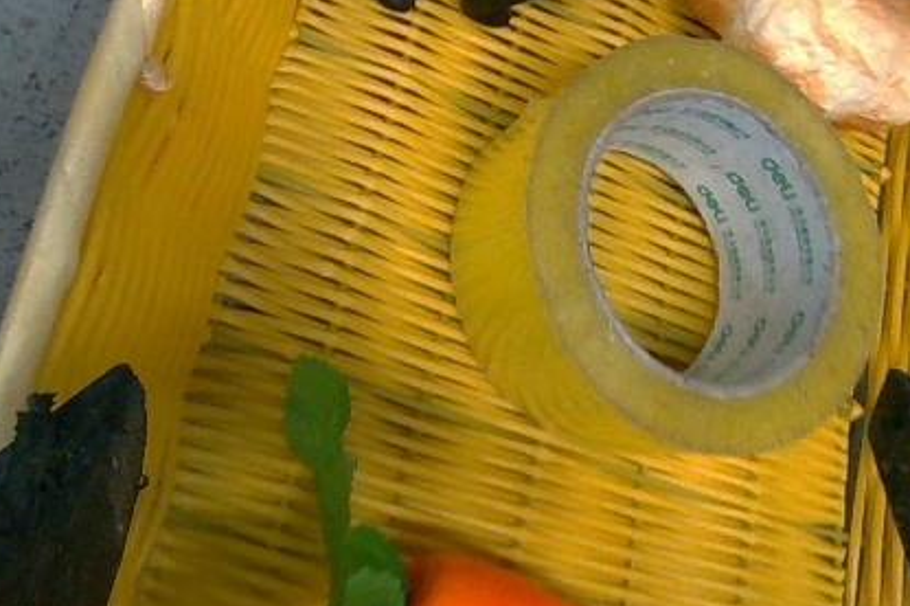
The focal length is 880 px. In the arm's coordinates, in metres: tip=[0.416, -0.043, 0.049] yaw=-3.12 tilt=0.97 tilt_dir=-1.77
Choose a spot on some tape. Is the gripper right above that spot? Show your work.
Tape: pixel (520, 297)
Where the gripper would land: (285, 515)
Error right in the image ≈ 0.045 m
Error up in the image ≈ 0.049 m
Image right, in the arm's axes = (cos(yaw), sin(yaw)) = (cos(-3.12), sin(-3.12)) = (-1.000, -0.022)
Image up, in the arm's axes = (-sin(yaw), cos(yaw)) = (0.022, -1.000)
Move = error right · image right + error up · image up = 0.045 · (-1.000, -0.022) + 0.049 · (0.022, -1.000) = (-0.044, -0.050) m
New position = tip + move = (0.416, -0.043) + (-0.044, -0.050) = (0.372, -0.093) m
Distance to move = √((-0.044)² + (-0.050)²) = 0.067 m
Lined up (within 0.02 m)? 0.067 ≥ 0.02, so no
